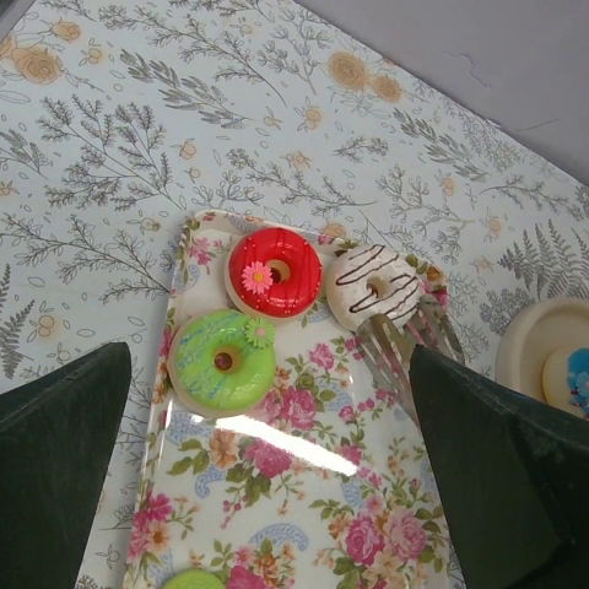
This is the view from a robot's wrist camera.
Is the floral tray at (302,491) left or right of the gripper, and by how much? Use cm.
The lateral shift required before the jaws line up with the floral tray at (302,491) is 2 cm to the right.
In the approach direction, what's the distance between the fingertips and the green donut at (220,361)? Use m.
For the fingertips to be even with the green donut at (220,361), the arm must advance 0.08 m.
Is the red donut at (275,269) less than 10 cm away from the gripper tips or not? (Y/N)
N.
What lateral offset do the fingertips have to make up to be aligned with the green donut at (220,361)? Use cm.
The side offset from the fingertips to the green donut at (220,361) works out to 3 cm to the left.
